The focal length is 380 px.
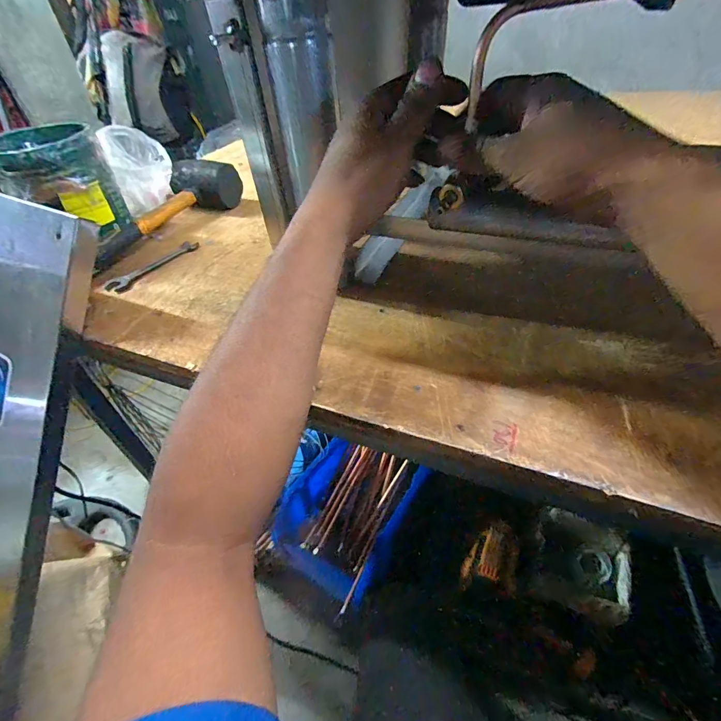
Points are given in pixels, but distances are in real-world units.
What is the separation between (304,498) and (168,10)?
1305 millimetres

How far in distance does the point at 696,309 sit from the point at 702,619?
1.855 feet

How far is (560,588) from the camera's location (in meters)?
0.607

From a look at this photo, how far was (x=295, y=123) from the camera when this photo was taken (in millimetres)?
310

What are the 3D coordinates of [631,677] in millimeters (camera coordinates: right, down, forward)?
(378, 443, 534)

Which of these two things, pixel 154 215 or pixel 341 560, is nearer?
pixel 154 215

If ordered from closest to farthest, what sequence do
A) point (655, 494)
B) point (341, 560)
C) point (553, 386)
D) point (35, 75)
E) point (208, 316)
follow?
point (655, 494) < point (553, 386) < point (208, 316) < point (341, 560) < point (35, 75)

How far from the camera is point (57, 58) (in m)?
1.496

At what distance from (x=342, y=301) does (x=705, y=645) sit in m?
0.659

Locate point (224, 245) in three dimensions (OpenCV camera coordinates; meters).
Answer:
(-0.176, -0.150, 0.497)

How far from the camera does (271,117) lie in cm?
31.1

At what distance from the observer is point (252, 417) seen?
24.2 cm

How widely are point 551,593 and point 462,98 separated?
0.689 m

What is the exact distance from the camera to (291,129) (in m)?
0.312

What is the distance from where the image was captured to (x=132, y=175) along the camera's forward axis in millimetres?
521

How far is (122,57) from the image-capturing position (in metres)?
1.047

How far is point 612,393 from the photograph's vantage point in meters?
0.278

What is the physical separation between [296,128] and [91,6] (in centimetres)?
126.0

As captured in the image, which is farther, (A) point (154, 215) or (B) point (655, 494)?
(A) point (154, 215)

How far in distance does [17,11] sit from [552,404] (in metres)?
2.215

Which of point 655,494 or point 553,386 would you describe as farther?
point 553,386

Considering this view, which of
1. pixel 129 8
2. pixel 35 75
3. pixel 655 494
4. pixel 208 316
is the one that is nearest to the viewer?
pixel 655 494

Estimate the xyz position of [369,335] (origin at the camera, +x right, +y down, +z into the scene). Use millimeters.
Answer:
(8, -23, 346)
